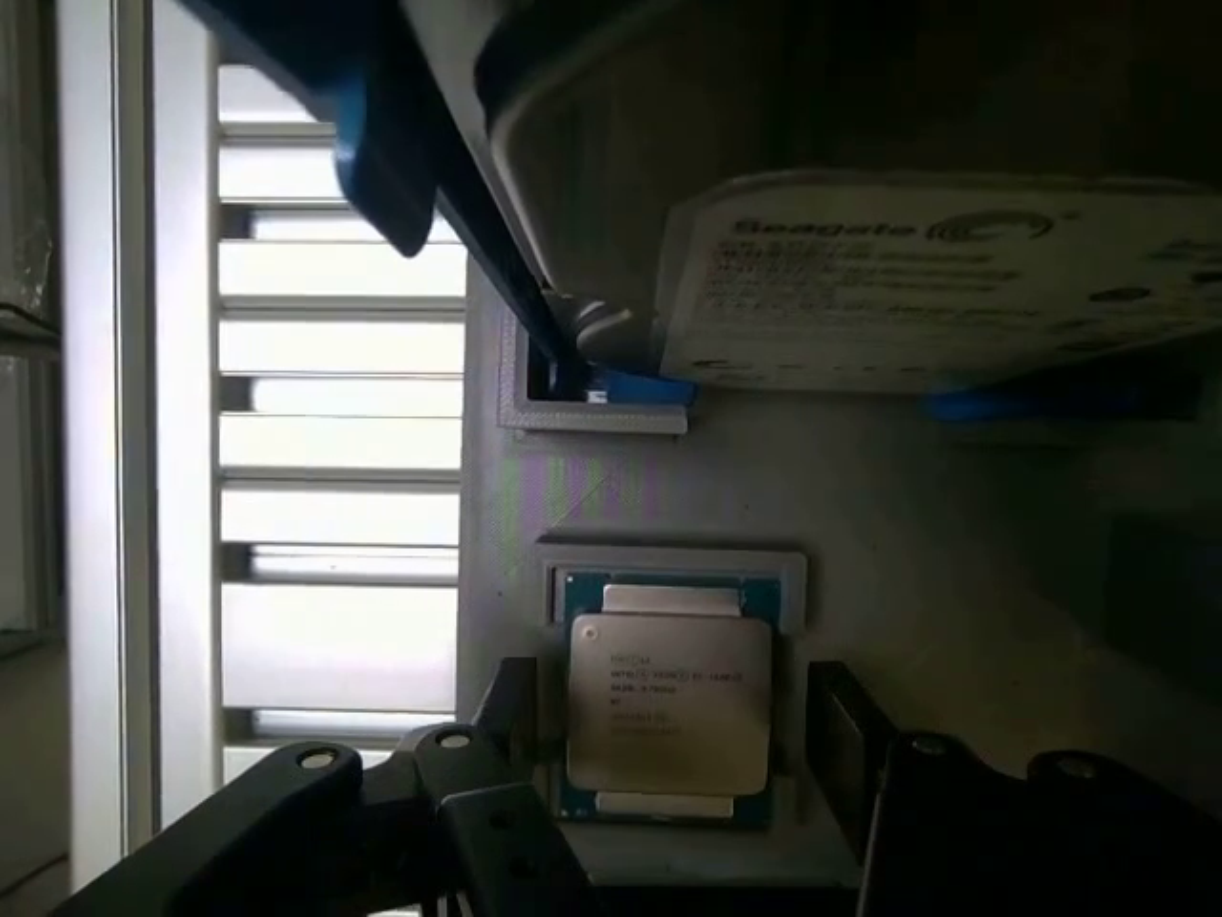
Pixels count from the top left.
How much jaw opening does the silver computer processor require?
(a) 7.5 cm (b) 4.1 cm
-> (b)
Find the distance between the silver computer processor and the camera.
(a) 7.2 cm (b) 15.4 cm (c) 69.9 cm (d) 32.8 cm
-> (b)
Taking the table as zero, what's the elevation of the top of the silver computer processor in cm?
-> 1.8 cm.
